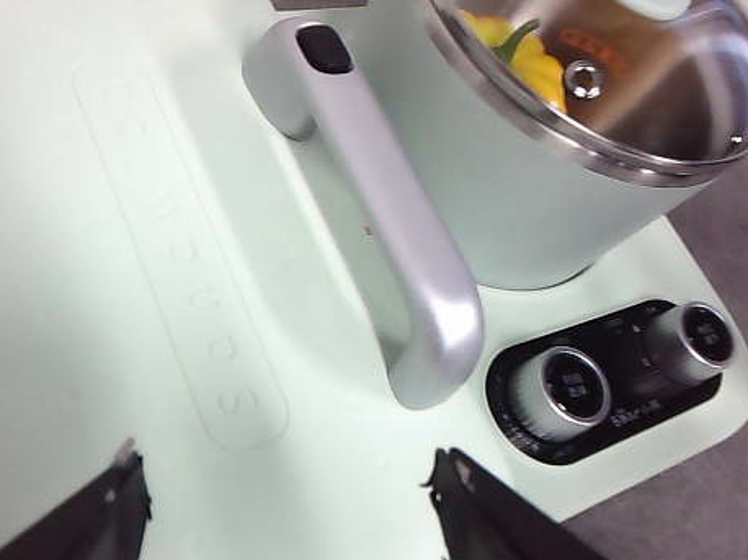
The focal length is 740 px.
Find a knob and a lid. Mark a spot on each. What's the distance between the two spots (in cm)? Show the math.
Knob: at (559, 391), depth ≈ 28.1 cm
Lid: at (616, 12), depth ≈ 27.0 cm
Gap in the image plane ≈ 14.0 cm
Depth gap = 28.1 − 27.0 = 1.1 cm
Straight-line distance = √(gap in the image plane² + depth gap²) = √(14.0² + 1.1²) = 14.0 cm
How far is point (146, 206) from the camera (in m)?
0.24
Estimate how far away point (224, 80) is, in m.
0.28
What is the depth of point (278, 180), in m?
0.27
